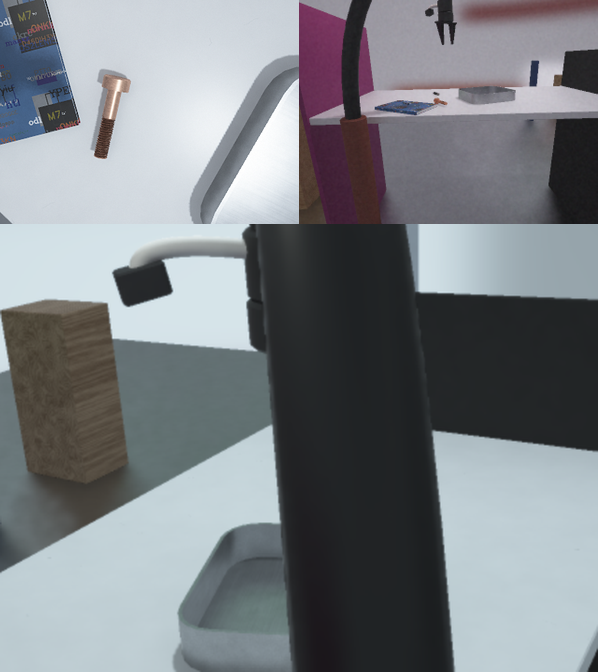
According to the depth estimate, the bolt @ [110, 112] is sixteen inches from the camera.
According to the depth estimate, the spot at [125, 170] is seventeen inches from the camera.
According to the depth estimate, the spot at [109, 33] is sixteen inches from the camera.
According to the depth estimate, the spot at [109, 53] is sixteen inches from the camera.
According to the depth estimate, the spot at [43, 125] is sixteen inches from the camera.
